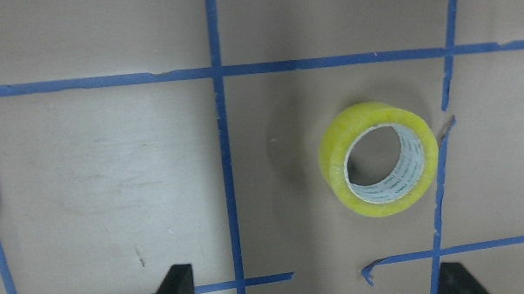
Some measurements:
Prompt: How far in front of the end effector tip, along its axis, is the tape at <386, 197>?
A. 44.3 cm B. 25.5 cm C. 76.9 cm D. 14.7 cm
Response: B

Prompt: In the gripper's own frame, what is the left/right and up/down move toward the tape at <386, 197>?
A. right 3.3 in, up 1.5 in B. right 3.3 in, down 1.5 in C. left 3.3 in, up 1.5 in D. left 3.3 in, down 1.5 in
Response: B

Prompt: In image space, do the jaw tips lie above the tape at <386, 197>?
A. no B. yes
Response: A

